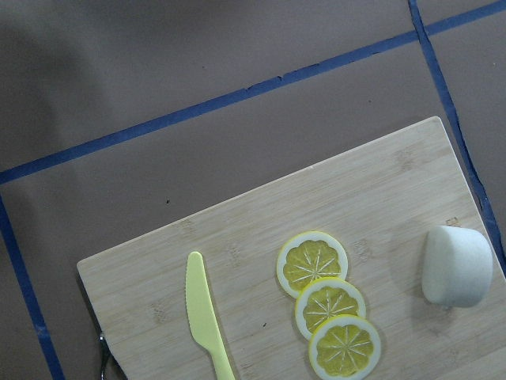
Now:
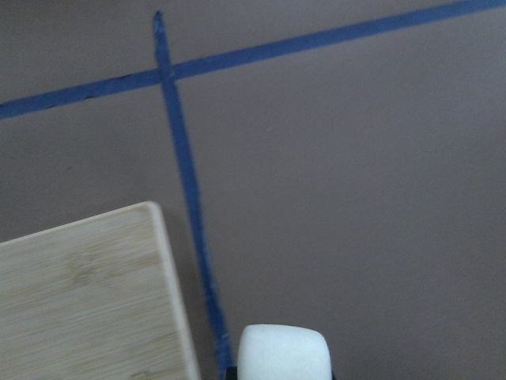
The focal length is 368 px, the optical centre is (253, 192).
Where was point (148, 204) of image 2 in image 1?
[437, 117]
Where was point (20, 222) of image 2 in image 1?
[348, 139]
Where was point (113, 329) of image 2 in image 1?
[430, 195]
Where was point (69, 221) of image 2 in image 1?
[379, 135]
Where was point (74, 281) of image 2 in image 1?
[402, 168]
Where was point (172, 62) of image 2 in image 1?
[424, 24]
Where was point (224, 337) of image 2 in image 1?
[486, 199]
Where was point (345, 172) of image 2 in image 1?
out of view
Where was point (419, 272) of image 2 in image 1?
out of view
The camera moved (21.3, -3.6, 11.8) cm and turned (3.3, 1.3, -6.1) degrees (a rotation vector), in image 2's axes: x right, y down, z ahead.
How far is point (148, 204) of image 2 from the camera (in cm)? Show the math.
In image 1: (437, 117)
Lens distortion: small
Corrected for the turn = (437, 117) rotated by (-3.3, -1.3, 6.1) degrees = (431, 159)
Parallax in x = 431 - 148 = 283 px
Pixels from centre = 431 - 253 = 178 px
Depth = (focal length * move right - pixels from centre * move ahead) / parallax = (368 * 21.3 - 178 * 11.8) / 283 = (7838.4 - 2100.4) / 283 = 5738 / 283 = 20.3 cm
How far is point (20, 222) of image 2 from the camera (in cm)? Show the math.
In image 1: (348, 139)
Lens distortion: small
Corrected for the turn = (348, 139) rotated by (-3.3, -1.3, 6.1) degrees = (343, 170)
Parallax in x = 343 - 20 = 323 px
Pixels from centre = 343 - 253 = 90 px
Depth = (focal length * move right - pixels from centre * move ahead) / parallax = (368 * 21.3 - 90 * 11.8) / 323 = (7838.4 - 1062) / 323 = 6776.4 / 323 = 21.0 cm
